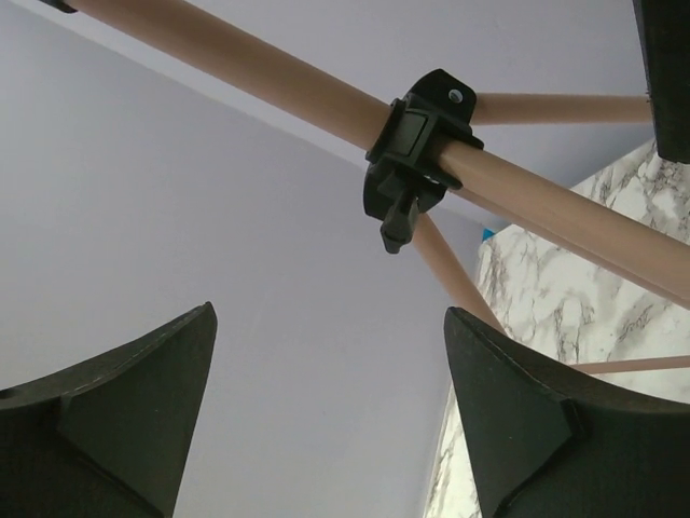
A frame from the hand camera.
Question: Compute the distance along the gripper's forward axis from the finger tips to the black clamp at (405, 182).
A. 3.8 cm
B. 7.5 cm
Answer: A.

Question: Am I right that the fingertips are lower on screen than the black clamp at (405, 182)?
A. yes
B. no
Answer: A.

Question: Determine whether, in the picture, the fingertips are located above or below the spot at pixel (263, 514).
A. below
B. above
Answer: B.

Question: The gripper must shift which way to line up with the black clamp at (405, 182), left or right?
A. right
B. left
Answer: A.

